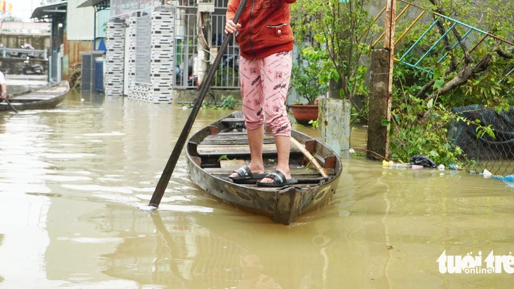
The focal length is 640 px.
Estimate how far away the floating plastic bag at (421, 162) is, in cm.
711.7
